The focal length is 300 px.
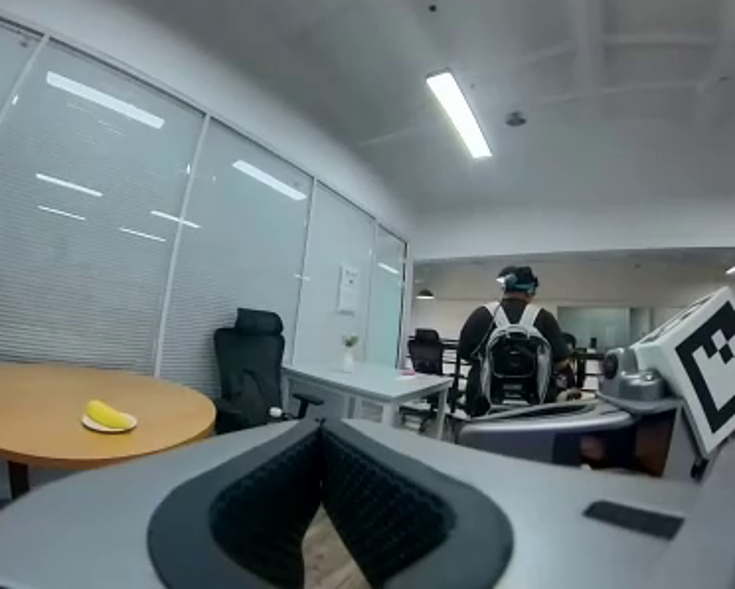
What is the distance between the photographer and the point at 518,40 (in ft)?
6.832

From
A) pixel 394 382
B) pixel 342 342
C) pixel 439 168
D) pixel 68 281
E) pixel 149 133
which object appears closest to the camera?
pixel 68 281

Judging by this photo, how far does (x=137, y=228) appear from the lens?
1.283m

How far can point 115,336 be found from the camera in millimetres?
1204

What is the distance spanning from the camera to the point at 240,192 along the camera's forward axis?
1.853m

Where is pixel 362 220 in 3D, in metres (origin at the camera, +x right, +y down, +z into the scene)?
(-0.045, -0.811, 3.200)

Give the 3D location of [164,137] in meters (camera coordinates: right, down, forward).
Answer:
(-1.169, -0.929, 1.364)

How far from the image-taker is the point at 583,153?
329.1cm

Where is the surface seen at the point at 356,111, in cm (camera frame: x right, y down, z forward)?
(-7.7, -209.6, 307.7)

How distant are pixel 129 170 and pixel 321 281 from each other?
5.650 ft

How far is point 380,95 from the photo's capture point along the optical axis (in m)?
2.860

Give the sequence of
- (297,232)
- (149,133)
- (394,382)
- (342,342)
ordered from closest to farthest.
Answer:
(149,133) < (394,382) < (297,232) < (342,342)

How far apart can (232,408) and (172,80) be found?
2.042 m

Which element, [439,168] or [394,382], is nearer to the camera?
[394,382]

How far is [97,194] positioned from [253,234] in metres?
1.039

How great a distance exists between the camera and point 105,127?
1065 millimetres

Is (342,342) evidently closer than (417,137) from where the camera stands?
Yes

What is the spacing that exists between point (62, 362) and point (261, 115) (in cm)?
212.6

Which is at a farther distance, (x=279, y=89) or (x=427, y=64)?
(x=427, y=64)

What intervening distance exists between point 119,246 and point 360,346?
245.3cm

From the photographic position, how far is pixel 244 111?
184.1cm

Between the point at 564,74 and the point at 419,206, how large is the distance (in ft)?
9.149

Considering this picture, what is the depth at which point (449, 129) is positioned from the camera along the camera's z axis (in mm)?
3243
